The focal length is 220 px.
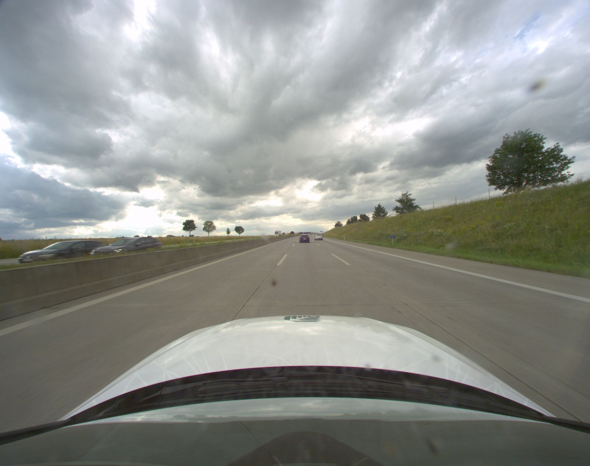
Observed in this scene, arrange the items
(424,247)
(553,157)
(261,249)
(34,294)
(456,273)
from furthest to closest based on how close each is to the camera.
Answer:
(553,157) > (261,249) > (424,247) > (456,273) > (34,294)

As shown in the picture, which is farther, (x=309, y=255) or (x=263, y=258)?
(x=309, y=255)

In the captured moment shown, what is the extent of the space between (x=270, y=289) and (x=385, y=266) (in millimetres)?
5921

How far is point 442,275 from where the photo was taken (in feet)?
25.0

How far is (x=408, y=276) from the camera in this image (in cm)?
757

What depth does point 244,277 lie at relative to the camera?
7774 mm

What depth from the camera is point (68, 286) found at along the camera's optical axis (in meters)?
5.37

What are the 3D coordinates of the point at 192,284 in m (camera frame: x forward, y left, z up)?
(6.82, 3.30, -1.60)

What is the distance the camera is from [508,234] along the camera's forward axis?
587 inches

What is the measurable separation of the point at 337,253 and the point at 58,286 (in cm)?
1437

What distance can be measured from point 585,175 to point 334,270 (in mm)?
22303

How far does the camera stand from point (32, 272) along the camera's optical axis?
4.71 metres

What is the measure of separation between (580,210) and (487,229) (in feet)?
16.0

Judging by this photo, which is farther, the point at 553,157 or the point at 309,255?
the point at 553,157

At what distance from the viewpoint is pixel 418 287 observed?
594 centimetres

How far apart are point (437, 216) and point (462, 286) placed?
25.7 meters

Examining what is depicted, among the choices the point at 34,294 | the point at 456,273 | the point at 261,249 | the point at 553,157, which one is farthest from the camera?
the point at 553,157

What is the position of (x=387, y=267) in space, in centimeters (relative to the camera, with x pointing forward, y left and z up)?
(950, -381, -152)

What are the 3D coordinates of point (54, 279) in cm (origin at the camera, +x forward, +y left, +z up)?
(509, 563, -108)

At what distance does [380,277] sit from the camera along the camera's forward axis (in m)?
7.50

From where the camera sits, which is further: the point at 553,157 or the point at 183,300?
the point at 553,157

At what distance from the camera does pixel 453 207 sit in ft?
99.4

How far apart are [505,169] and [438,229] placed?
11940 millimetres
